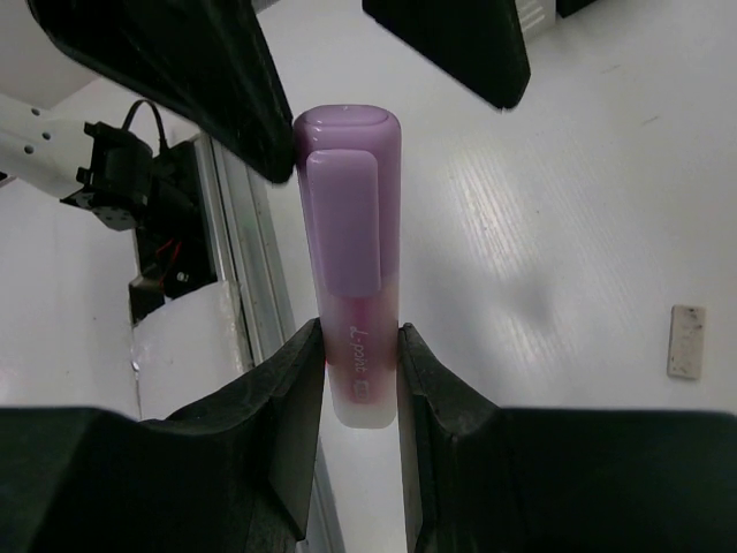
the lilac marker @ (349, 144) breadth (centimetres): 2
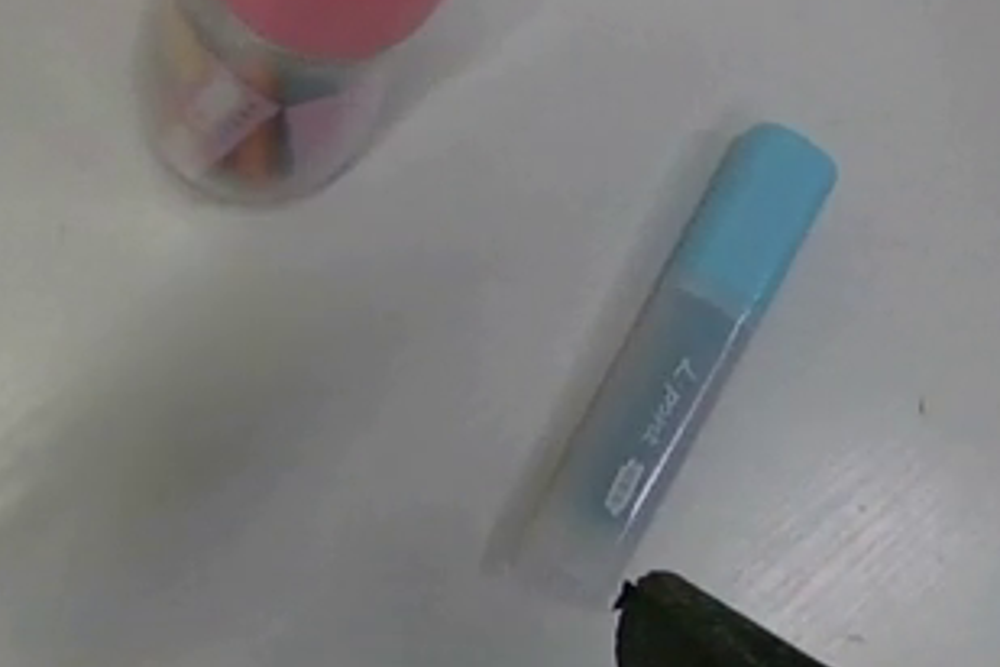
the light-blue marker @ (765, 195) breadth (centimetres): 2
